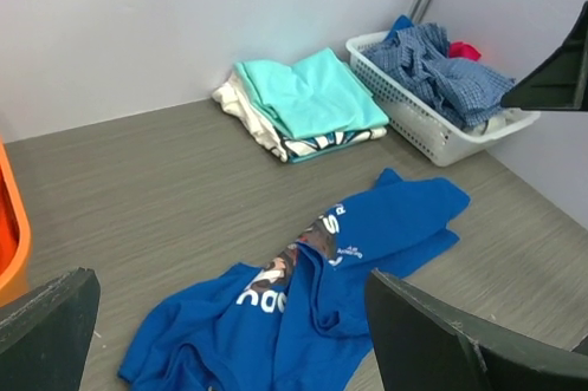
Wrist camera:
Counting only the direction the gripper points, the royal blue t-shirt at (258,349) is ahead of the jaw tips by fifteen centimetres.
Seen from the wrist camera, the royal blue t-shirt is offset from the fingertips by two centimetres to the right.
